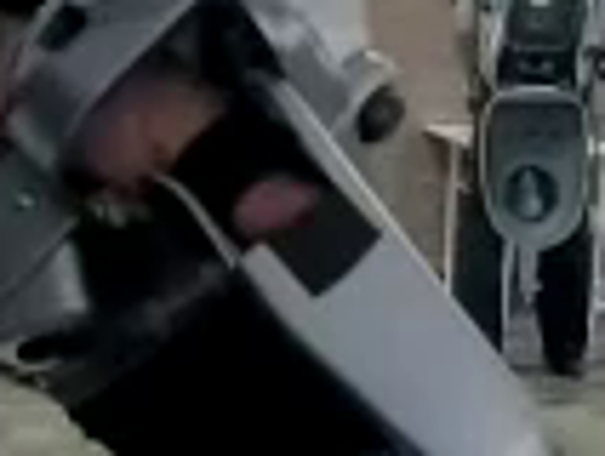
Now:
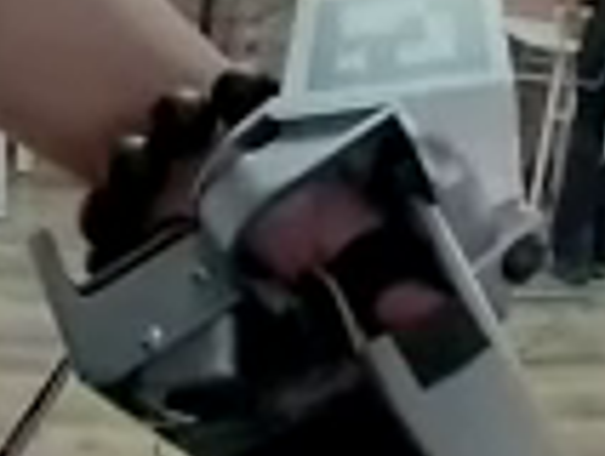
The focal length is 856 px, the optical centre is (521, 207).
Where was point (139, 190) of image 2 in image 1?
moved
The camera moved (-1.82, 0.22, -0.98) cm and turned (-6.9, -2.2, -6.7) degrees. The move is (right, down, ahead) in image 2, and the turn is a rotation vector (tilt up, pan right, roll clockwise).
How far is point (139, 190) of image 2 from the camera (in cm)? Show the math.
Match in image 1: it moved, so can't triangulate
Depth by eye ≈ 24.4 cm
